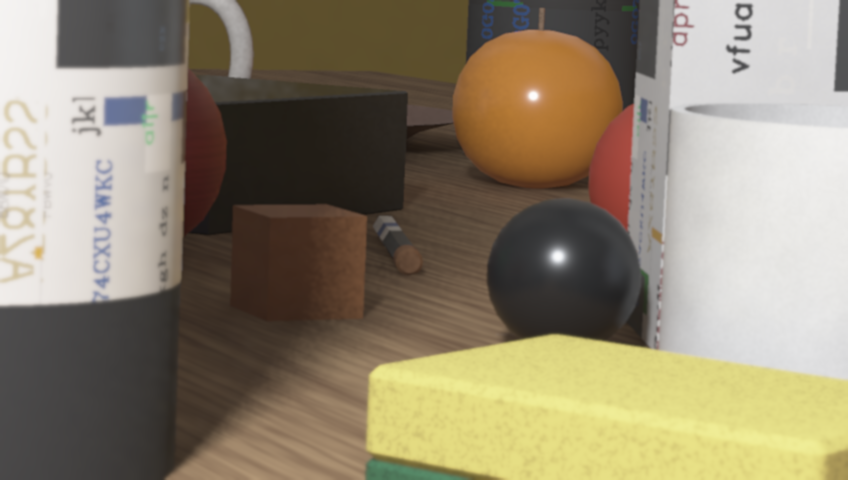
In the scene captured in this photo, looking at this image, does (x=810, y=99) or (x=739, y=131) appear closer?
(x=739, y=131)

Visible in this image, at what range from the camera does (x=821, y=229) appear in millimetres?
567

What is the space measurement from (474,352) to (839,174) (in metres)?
0.091

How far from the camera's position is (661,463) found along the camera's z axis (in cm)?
48.4

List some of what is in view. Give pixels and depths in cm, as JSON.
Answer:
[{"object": "block", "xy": [298, 262], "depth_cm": 74.7}, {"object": "pencil", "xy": [398, 246], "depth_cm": 87.0}]

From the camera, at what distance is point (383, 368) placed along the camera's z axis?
1.724 feet

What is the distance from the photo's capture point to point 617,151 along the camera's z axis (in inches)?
33.83

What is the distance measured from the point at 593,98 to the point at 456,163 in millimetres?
153

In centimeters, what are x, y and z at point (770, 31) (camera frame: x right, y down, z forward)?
(9.5, -5.7, 70.3)

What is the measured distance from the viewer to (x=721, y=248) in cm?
58.0

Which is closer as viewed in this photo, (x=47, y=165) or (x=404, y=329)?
(x=47, y=165)

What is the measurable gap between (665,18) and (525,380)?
0.222 meters

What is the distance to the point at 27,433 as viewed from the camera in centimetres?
49.8

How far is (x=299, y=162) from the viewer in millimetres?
987

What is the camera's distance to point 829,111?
0.642 m

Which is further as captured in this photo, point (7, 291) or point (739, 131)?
point (739, 131)

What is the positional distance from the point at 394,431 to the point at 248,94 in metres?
0.479

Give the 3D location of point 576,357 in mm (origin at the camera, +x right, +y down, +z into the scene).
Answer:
(33, 25, 548)
